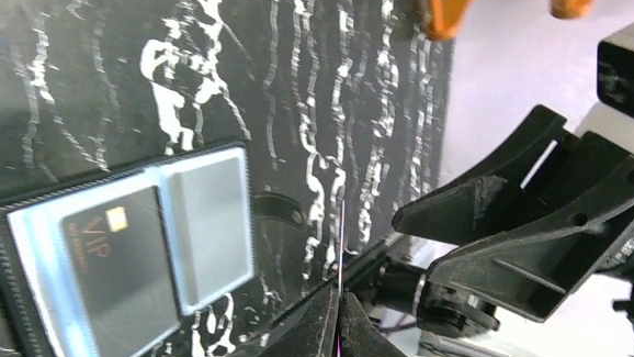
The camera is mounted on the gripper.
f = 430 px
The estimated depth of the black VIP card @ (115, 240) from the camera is 20.7 cm.
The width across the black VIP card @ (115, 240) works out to 4.8 cm.
